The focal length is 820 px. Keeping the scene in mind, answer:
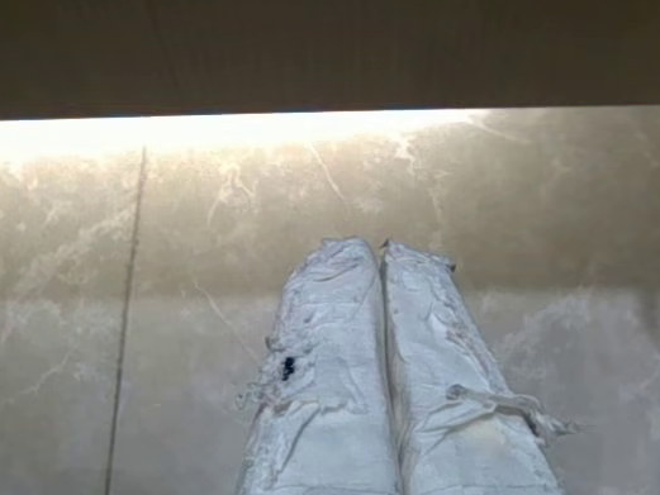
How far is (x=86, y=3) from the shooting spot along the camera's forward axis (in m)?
0.53

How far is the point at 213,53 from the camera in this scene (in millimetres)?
574

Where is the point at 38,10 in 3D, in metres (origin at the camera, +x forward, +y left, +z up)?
(0.536, 0.191, 0.154)

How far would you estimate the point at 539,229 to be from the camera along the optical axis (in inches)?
31.81

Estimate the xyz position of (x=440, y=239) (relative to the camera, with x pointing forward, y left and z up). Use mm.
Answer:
(805, -107, 6)

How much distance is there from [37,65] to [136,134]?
0.975 ft

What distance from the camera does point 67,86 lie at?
0.60 meters

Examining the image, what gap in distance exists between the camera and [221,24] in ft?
1.80

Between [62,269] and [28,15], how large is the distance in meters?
0.33

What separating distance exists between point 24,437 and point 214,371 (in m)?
0.18

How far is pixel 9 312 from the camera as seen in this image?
78.8 centimetres

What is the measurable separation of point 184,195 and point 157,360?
17.9 centimetres

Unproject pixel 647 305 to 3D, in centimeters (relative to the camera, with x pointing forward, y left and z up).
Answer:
(76.9, -29.9, -5.6)

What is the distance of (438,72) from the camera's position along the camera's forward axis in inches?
23.45

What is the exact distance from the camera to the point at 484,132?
85.8 centimetres

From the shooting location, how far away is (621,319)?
2.504ft

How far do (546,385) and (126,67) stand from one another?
0.45m

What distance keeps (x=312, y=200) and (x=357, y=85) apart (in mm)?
236
